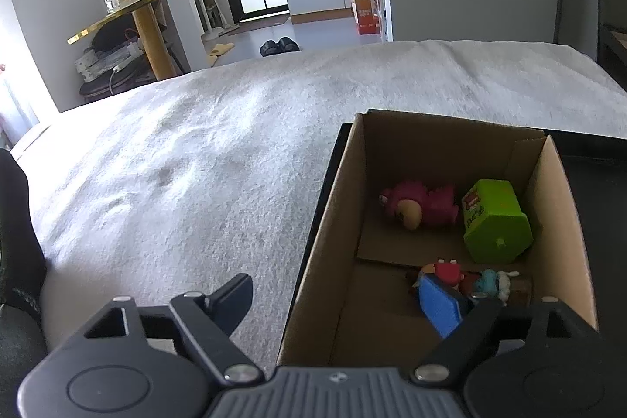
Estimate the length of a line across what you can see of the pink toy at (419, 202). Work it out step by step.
True span ≈ 3.3 cm
Edge pixels: (416, 181), (422, 222)
Span in pixels = √((422 − 416)² + (222 − 181)²) = 41 px
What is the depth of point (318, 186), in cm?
32.4
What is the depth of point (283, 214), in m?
0.304
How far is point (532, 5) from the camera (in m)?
1.150
